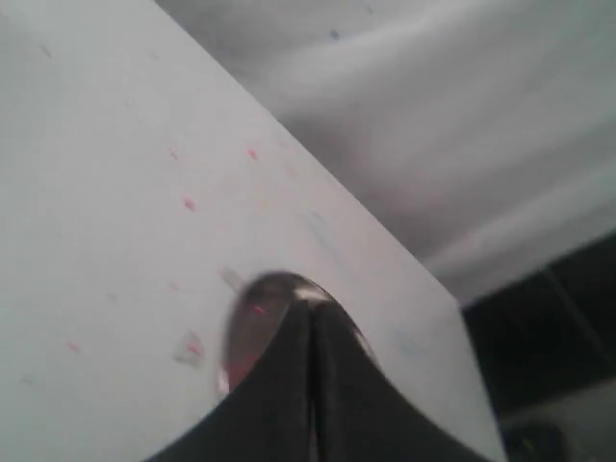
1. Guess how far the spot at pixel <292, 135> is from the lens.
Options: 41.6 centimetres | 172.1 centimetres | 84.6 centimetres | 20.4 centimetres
84.6 centimetres
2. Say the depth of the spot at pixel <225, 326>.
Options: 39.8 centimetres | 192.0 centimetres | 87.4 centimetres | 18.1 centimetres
39.8 centimetres
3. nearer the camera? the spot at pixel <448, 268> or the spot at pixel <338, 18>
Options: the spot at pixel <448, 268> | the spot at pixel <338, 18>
the spot at pixel <338, 18>
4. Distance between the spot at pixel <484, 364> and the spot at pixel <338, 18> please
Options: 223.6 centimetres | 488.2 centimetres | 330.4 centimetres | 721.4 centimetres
223.6 centimetres
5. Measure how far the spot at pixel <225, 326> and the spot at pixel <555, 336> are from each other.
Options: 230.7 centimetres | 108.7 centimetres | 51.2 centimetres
230.7 centimetres
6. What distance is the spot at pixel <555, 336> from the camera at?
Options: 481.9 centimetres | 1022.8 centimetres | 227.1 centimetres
227.1 centimetres
